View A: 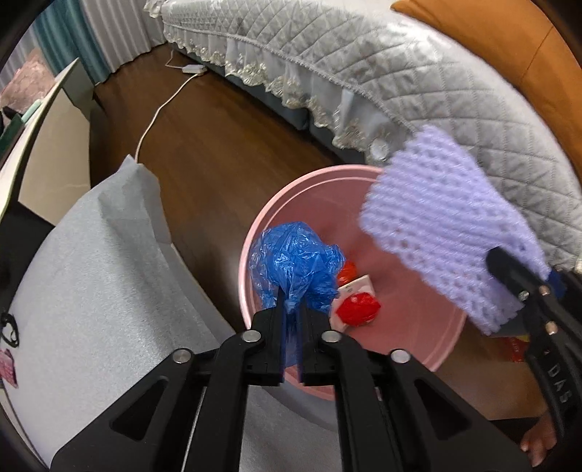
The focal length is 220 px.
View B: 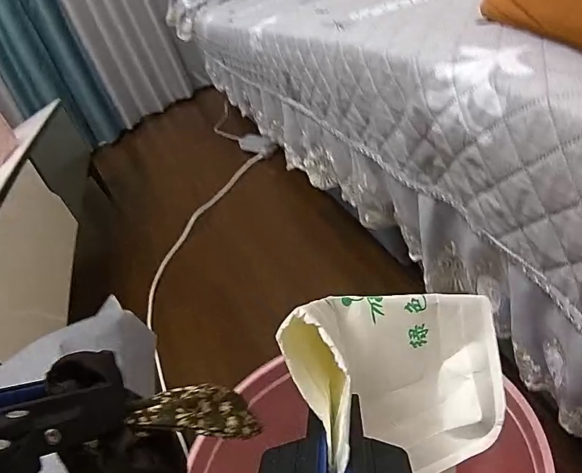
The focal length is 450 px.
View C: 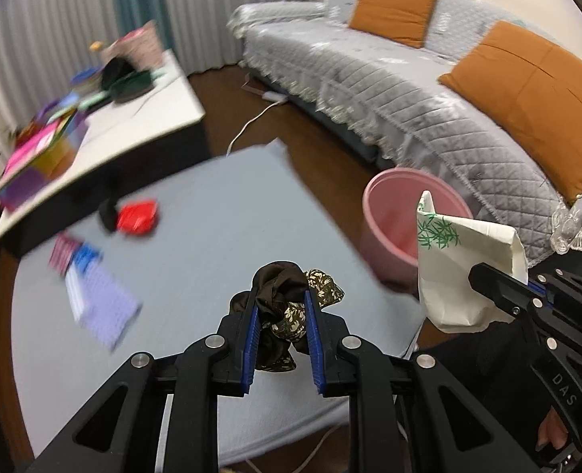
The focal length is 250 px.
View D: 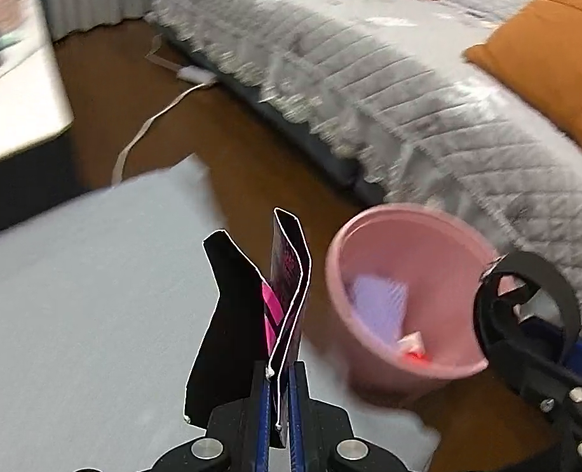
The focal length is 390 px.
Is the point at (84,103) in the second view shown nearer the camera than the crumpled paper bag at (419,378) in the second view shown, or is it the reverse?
In the depth comparison of the point at (84,103) in the second view shown and the crumpled paper bag at (419,378) in the second view shown, the closer one is the crumpled paper bag at (419,378) in the second view shown.
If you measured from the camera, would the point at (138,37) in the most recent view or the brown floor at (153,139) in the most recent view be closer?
Checking the point at (138,37) in the most recent view against the brown floor at (153,139) in the most recent view, the one with less depth is the brown floor at (153,139) in the most recent view.
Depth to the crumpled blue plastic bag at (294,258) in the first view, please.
The crumpled blue plastic bag at (294,258) in the first view appears at a camera distance of 0.114 metres.
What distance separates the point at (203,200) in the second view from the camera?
The distance between the camera and the point at (203,200) in the second view comes out to 1.201 metres.
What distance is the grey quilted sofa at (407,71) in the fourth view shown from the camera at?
In camera coordinates, the grey quilted sofa at (407,71) in the fourth view shown has a depth of 0.597 metres.
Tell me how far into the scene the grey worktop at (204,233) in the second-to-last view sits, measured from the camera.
The grey worktop at (204,233) in the second-to-last view lies at roughly 0.357 metres from the camera.
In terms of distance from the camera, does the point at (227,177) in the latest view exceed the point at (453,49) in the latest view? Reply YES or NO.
YES
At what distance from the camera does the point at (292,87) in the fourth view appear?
The distance between the camera and the point at (292,87) in the fourth view comes out to 0.864 metres.
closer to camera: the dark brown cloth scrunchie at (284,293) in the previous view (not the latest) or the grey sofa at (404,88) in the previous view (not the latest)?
Between the dark brown cloth scrunchie at (284,293) in the previous view (not the latest) and the grey sofa at (404,88) in the previous view (not the latest), the one closer to the camera is the dark brown cloth scrunchie.
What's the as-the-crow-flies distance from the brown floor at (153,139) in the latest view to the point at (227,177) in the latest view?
Going straight from the brown floor at (153,139) in the latest view to the point at (227,177) in the latest view covers 0.273 metres.
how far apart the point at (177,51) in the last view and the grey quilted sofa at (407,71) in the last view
As the crow flies, the point at (177,51) in the last view to the grey quilted sofa at (407,71) in the last view is 1.220 metres.
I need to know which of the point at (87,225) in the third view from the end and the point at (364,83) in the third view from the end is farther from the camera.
For the point at (87,225) in the third view from the end versus the point at (364,83) in the third view from the end, the deeper object is the point at (87,225) in the third view from the end.
